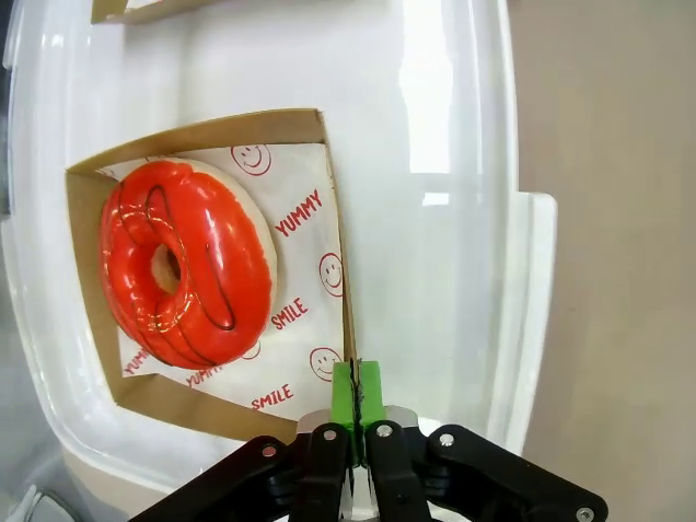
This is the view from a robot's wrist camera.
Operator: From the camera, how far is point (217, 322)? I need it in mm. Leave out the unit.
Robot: 150
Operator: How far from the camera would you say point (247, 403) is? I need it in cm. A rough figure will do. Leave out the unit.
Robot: 19
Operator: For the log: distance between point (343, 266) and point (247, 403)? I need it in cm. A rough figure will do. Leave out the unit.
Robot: 9
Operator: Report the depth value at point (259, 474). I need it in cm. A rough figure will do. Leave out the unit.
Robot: 9
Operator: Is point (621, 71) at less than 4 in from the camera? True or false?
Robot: False
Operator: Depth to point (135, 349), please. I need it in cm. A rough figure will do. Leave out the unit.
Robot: 19
